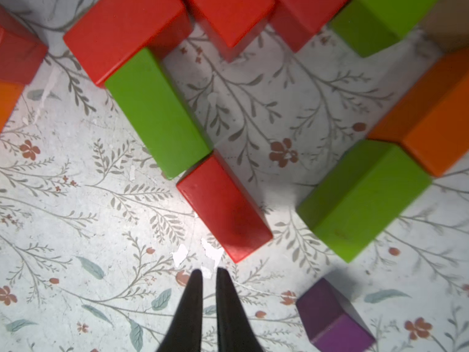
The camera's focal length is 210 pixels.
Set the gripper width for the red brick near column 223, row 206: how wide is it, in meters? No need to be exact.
0.03 meters
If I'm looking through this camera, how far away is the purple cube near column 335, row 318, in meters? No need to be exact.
0.13 meters
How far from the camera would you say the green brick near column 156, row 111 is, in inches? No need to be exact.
4 inches
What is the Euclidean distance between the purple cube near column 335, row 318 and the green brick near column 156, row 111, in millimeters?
156 millimeters
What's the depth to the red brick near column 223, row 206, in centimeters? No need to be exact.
12 centimeters
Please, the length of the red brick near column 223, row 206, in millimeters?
57 millimeters
